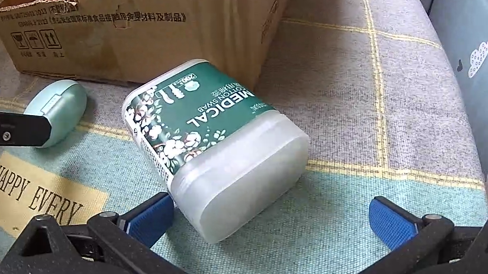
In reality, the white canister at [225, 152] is 2.3 in wide.
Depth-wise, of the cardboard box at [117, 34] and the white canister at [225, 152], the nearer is the white canister.
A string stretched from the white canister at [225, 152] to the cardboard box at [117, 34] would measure 4.7 in.
